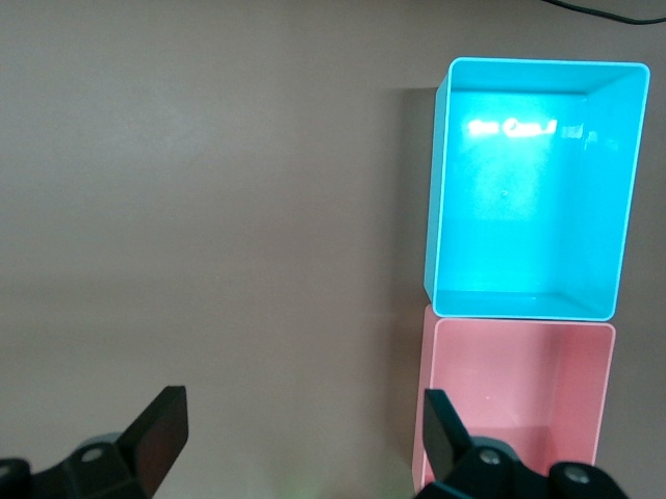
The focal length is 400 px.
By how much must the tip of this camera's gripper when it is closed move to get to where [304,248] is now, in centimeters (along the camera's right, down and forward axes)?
(-3.6, -6.3, 44.7)

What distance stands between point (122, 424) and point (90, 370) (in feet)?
0.342

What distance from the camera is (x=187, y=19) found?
56.1 centimetres

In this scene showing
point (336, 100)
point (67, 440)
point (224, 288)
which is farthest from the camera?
point (67, 440)

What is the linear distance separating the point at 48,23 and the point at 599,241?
82.3 cm

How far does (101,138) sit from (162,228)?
0.156 metres

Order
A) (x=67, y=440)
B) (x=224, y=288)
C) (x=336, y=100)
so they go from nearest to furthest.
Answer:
(x=336, y=100)
(x=224, y=288)
(x=67, y=440)

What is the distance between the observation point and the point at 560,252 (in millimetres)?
612

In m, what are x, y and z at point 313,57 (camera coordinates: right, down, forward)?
(-0.031, -0.275, 0.569)

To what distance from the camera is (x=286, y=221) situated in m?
0.604

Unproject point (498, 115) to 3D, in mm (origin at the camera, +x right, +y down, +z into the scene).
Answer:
(238, -197, 583)

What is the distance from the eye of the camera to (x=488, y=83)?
21.75 inches

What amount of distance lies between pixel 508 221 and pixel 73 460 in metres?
0.609

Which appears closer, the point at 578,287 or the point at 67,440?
the point at 578,287

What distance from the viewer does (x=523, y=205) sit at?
0.602 meters

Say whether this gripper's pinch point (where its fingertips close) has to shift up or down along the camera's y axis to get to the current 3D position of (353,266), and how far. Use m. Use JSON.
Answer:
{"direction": "up", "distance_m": 0.036}

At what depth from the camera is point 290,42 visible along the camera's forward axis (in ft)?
1.855

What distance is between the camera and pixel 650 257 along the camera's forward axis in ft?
2.004

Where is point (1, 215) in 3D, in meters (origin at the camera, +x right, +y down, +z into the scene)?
(-0.505, -0.054, 0.603)

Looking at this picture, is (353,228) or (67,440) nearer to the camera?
(353,228)

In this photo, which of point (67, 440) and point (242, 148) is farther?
point (67, 440)

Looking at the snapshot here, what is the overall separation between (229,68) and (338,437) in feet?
1.953

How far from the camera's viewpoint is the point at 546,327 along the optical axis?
0.627 meters

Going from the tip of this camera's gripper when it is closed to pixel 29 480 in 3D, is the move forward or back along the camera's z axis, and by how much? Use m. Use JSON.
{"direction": "back", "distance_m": 0.062}

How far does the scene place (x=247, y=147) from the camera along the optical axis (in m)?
0.588

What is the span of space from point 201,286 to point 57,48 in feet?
1.294

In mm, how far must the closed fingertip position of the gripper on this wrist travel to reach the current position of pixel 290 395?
518
